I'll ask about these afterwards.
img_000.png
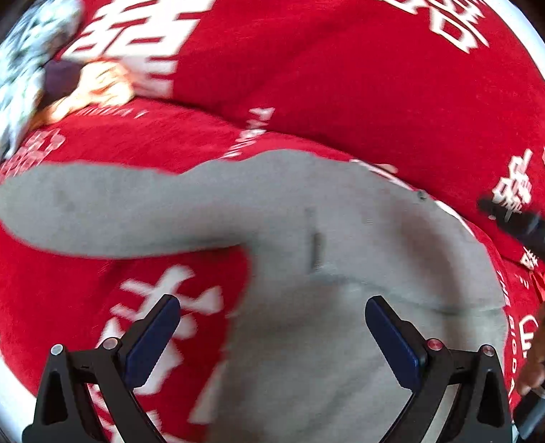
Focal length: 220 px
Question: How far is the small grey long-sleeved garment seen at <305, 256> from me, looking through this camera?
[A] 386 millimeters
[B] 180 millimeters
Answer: B

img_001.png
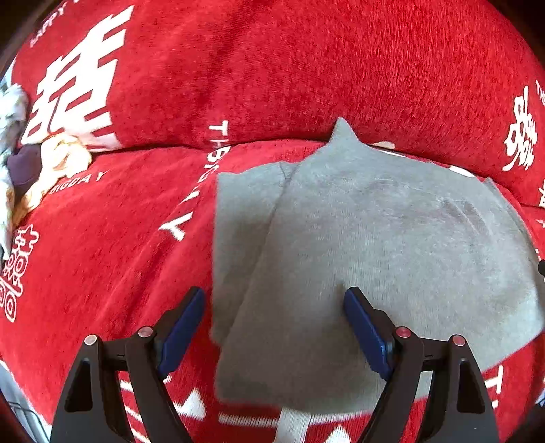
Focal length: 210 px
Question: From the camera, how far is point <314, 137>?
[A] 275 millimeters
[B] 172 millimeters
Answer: A

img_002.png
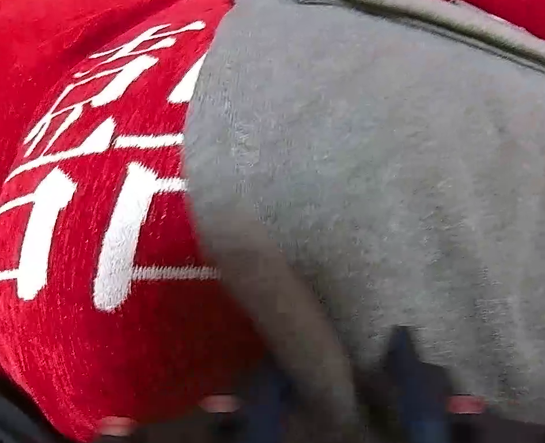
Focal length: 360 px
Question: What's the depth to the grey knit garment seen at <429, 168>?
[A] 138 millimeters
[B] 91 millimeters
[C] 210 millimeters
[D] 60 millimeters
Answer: A

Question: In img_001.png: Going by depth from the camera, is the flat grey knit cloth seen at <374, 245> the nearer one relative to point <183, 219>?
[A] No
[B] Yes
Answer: B

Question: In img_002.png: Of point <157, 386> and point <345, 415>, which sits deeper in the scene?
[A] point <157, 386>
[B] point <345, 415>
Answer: A

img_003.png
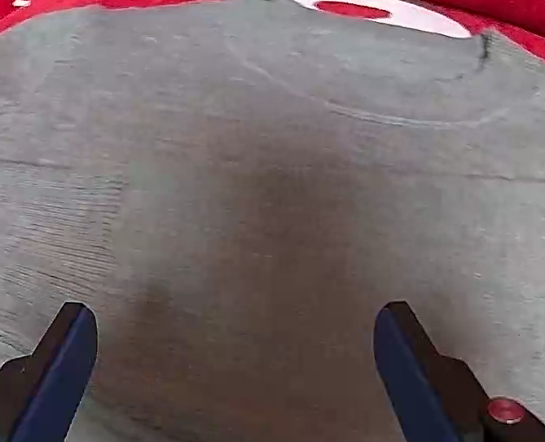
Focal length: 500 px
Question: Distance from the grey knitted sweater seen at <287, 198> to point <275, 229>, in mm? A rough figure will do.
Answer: 15 millimeters

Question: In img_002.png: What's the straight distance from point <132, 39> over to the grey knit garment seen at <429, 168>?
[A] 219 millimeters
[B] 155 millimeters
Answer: A

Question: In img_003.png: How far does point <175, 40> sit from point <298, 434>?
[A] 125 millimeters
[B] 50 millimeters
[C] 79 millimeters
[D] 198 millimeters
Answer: D

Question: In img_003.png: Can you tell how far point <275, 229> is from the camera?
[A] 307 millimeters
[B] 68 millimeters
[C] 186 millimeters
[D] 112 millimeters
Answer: C

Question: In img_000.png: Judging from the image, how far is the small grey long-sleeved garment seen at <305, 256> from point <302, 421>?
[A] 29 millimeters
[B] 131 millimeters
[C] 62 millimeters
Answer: B

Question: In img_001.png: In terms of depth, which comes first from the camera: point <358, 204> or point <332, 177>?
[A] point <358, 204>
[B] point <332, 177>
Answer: A

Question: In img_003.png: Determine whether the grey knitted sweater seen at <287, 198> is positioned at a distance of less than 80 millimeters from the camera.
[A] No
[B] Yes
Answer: A

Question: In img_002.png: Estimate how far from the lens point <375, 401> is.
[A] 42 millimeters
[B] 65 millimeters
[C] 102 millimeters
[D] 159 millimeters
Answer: C

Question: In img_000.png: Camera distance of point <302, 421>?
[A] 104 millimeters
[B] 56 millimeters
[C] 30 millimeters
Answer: A

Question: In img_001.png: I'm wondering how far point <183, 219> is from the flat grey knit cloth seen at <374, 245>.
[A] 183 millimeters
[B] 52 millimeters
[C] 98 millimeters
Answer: A

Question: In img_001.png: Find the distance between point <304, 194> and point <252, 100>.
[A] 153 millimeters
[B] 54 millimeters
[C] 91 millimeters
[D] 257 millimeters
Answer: A

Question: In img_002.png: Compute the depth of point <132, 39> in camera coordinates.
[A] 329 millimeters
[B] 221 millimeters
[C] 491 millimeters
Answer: B

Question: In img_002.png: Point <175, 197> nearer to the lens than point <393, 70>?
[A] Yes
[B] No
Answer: A

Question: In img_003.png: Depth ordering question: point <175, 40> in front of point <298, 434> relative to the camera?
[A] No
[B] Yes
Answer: A

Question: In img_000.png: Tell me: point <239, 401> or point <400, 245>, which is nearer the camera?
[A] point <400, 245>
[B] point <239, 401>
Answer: B

